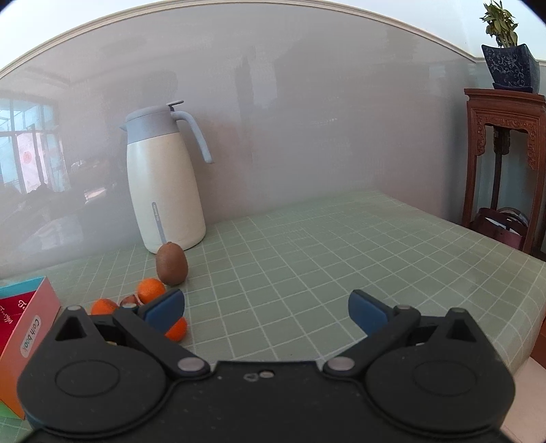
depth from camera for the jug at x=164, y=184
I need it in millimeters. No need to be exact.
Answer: 396mm
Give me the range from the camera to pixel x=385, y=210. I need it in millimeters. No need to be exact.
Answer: 506mm
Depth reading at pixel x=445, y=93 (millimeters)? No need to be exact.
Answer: 664mm
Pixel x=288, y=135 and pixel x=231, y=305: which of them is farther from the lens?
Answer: pixel x=288, y=135
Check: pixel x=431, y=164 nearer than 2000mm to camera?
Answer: yep
